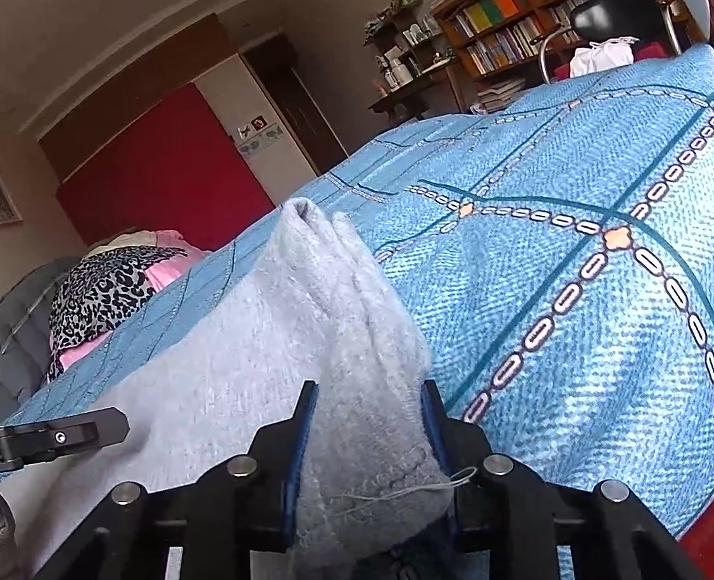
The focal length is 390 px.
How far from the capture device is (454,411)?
4.99 inches

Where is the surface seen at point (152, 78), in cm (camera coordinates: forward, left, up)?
(325.2, 216.4, 222.2)

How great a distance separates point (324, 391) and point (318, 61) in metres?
5.35

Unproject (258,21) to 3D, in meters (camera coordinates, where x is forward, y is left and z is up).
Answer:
(4.153, 1.321, 3.545)

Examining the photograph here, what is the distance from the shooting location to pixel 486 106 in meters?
2.30

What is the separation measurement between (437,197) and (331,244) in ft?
0.38

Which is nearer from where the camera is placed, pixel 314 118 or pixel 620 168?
pixel 620 168

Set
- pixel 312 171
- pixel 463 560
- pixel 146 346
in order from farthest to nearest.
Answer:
pixel 312 171 → pixel 146 346 → pixel 463 560

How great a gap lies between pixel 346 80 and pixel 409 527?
190.36 inches

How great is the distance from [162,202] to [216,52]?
5.632 feet

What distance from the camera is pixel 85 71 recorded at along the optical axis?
2.82 meters

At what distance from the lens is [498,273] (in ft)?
0.51

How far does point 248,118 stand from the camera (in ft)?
12.16

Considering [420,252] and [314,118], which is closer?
[420,252]

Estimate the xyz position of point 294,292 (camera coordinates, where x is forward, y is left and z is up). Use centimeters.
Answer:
(19.9, 3.2, -0.1)

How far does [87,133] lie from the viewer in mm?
3176

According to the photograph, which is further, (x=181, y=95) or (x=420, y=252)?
(x=181, y=95)

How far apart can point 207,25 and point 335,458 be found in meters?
4.62

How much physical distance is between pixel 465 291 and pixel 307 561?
123mm

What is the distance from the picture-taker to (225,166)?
11.321 ft

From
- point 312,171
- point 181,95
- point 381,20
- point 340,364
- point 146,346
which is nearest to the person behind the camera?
point 340,364

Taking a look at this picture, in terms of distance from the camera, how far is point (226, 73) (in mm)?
3486

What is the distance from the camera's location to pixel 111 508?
2.42 inches
